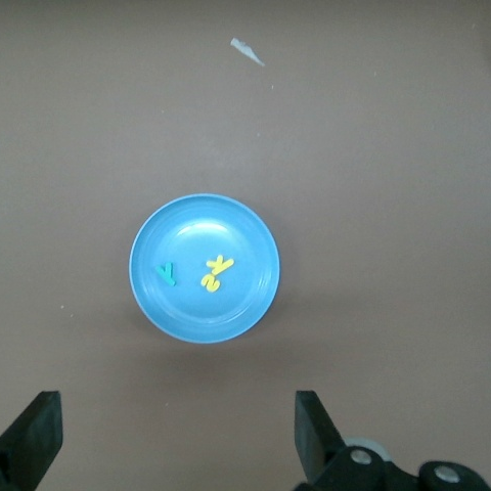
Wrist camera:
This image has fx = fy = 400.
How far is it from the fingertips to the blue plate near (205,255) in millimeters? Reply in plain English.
379 mm away.
